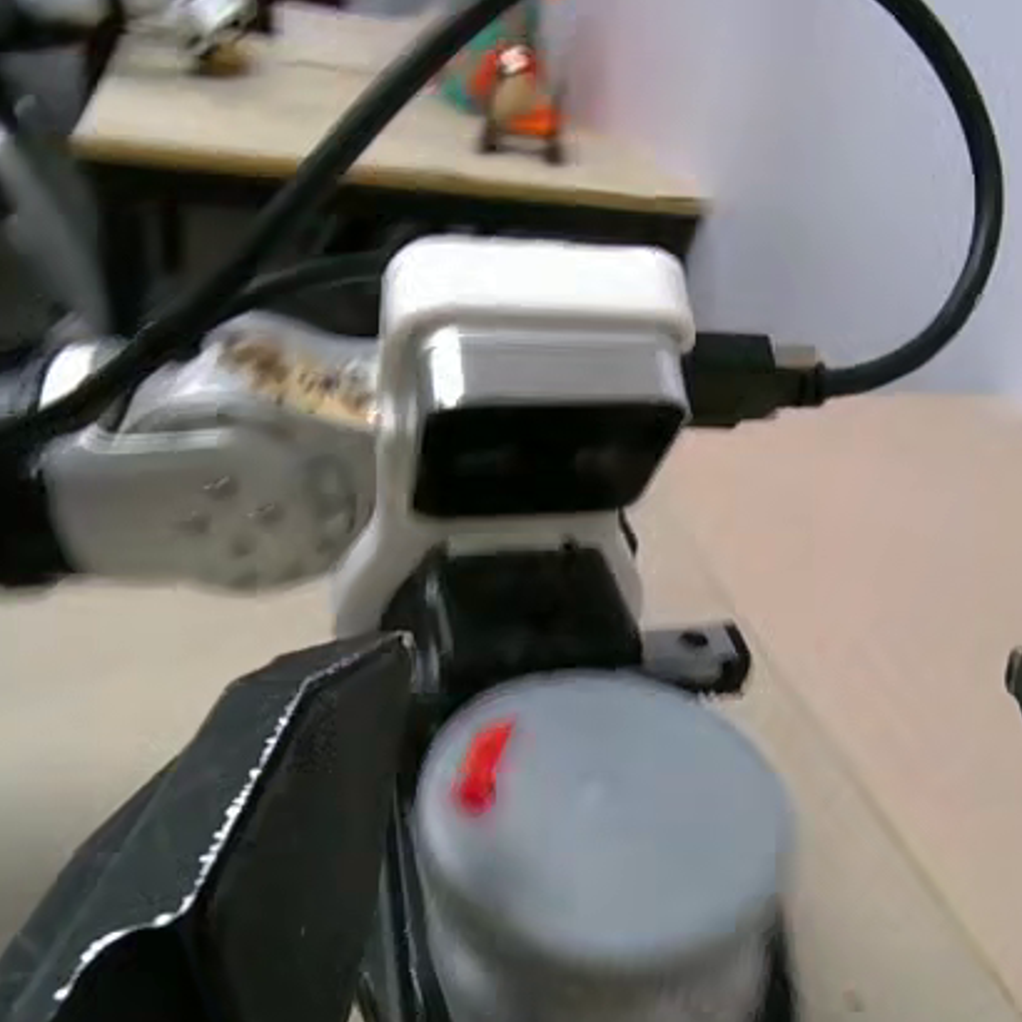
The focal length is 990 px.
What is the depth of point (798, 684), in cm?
46.5
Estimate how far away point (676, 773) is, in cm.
12.6
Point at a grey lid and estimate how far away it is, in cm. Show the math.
Location: (624, 848)
Edges: (416, 809), (792, 836)
Span in pixels = √((792 − 416)² + (836 − 809)²) = 377 px
Physical span ≈ 4.5 cm
Distance from the camera = focal length × physical span / span in pixels = 990 × 4.5 / 377 = 11.8 cm
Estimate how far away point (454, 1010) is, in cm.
11.7
